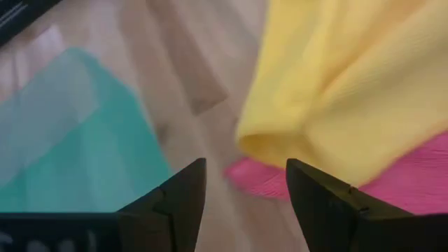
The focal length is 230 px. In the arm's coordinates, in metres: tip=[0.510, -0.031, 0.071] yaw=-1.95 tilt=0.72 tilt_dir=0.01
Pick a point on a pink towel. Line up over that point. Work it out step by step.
Pink towel: at (413, 174)
Spot straight below the gripper: (268, 177)
Offset right in the picture ≈ 0.094 m
Offset up in the picture ≈ -0.001 m
Picture right, in the arm's axes = (cos(yaw), sin(yaw)) = (cos(-1.95), sin(-1.95)) = (-0.370, -0.929)
Picture up, in the arm's axes = (-sin(yaw), cos(yaw)) = (0.929, -0.370)
Move = offset right × picture right + offset up × picture up = 0.094 × (-0.370, -0.929) + (-0.001) × (0.929, -0.370) = (-0.036, -0.087) m
New position = tip + move = (0.510, -0.031) + (-0.036, -0.087) = (0.474, -0.118) m
Distance to move = √((-0.036)² + (-0.087)²) = 0.094 m
Lined up before moving (within 0.02 m)? 0.094 ≥ 0.02, so no
